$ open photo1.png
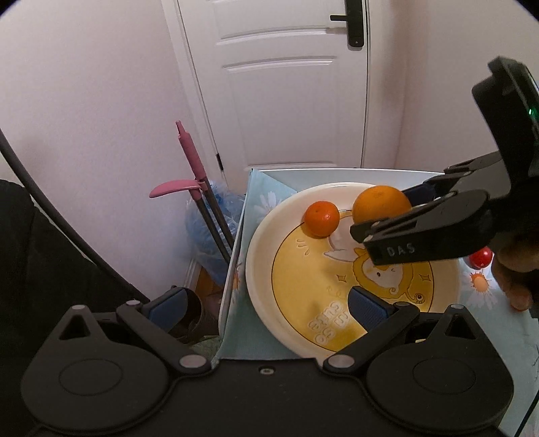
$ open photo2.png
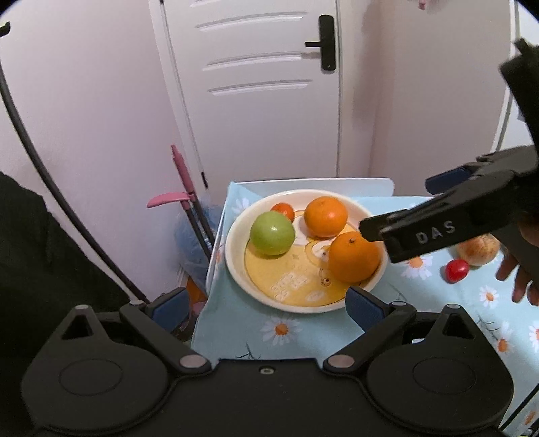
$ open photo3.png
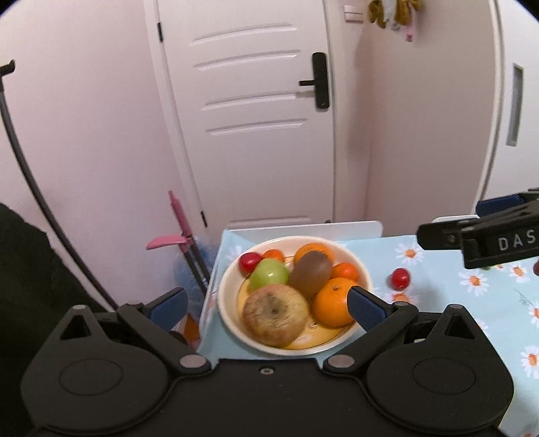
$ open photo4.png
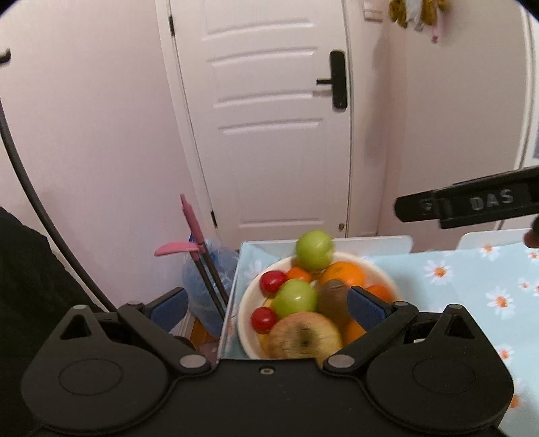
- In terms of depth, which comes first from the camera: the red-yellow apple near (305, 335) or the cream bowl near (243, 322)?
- The red-yellow apple.
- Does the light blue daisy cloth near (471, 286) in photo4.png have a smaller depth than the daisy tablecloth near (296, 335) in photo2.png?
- No.
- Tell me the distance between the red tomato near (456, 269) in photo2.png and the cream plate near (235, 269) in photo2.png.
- 28.6 centimetres.
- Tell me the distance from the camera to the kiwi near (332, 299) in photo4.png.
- 25.4 centimetres.
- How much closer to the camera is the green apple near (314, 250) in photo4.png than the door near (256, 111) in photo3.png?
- 79.5 centimetres.
